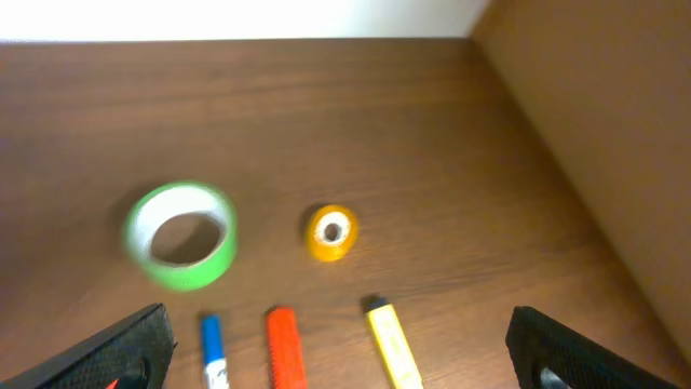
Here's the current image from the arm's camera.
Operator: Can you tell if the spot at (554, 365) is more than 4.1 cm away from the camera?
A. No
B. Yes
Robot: B.
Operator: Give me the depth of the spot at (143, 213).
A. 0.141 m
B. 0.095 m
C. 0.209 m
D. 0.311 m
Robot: D.
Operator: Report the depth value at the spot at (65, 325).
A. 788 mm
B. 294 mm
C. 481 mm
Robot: B.
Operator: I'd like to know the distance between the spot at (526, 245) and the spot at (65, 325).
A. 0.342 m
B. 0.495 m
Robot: B.
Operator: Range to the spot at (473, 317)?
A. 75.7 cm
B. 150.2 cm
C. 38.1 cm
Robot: C.
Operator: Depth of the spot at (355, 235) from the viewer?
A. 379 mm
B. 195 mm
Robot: A.
